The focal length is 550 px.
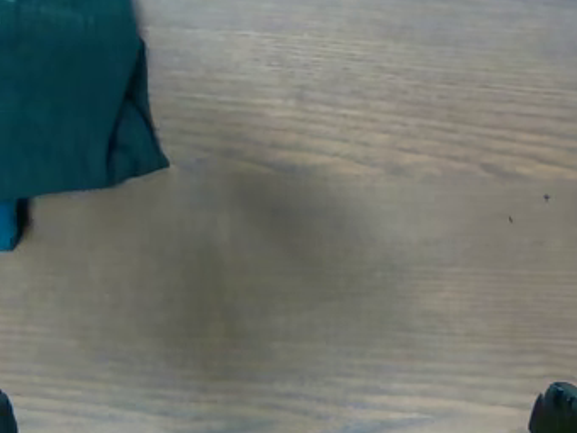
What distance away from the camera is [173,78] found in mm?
453

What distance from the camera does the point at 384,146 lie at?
444mm

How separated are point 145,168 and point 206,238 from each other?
0.228ft

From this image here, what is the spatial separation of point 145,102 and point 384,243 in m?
0.215

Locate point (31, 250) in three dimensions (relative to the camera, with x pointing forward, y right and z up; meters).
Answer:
(0.381, -0.180, -0.024)

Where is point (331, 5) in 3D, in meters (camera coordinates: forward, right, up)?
(0.503, 0.039, 0.192)

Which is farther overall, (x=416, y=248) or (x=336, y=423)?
(x=416, y=248)

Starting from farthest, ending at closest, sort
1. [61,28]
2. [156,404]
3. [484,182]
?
[484,182], [61,28], [156,404]

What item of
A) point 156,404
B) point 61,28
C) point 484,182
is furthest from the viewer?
point 484,182

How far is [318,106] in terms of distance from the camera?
454mm

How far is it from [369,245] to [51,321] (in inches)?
8.91

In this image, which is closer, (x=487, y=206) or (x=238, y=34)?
(x=487, y=206)

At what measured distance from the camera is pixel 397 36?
494mm

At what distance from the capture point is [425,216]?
1.379 feet

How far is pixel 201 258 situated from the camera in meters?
0.390

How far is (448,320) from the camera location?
38.8 cm

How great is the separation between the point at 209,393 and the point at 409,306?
0.150 metres

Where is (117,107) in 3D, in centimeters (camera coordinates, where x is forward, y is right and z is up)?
(38.2, -11.9, 7.6)

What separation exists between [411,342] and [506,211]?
13.3 cm

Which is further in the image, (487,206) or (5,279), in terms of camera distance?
(487,206)

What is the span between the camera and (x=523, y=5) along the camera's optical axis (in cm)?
52.4

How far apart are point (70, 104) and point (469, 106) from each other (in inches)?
12.47

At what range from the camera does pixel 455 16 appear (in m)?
0.511
